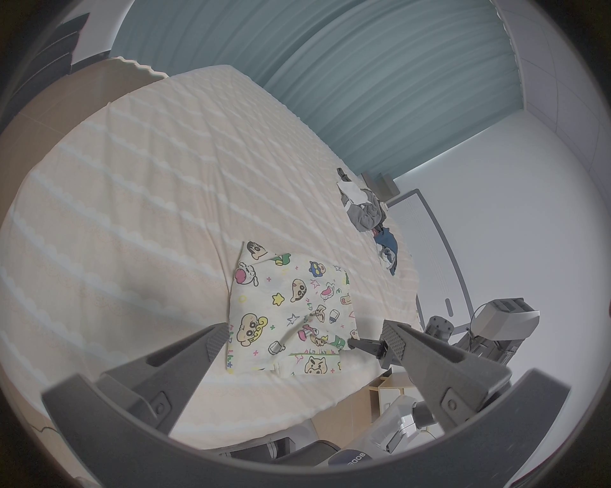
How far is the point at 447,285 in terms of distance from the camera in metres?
1.097

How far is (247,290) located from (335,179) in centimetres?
83.2

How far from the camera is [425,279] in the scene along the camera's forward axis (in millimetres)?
1248

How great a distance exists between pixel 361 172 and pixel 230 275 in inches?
76.32

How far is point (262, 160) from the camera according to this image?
45.9 centimetres

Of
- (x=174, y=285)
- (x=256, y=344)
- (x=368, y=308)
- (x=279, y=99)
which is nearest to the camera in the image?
(x=174, y=285)

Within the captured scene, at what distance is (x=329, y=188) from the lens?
2.458ft

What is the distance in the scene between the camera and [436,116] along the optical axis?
1085mm

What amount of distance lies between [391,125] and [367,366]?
6.013 feet

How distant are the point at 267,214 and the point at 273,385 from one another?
349 millimetres

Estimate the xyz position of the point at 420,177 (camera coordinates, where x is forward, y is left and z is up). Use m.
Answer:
(1.611, -1.348, 0.782)

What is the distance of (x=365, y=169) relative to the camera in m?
1.749

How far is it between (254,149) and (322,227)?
0.331 meters

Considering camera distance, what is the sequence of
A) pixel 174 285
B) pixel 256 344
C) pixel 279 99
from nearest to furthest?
1. pixel 174 285
2. pixel 256 344
3. pixel 279 99

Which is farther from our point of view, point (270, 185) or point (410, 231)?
point (410, 231)

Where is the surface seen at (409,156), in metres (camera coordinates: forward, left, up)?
(1.557, -1.189, 1.008)

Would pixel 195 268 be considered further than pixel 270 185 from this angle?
No

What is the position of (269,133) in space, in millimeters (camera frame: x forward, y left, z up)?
(566, 141, 436)

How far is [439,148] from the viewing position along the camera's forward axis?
4.630 ft

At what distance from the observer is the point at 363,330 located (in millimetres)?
477

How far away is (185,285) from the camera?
0.198 m

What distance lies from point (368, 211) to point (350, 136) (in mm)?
1018
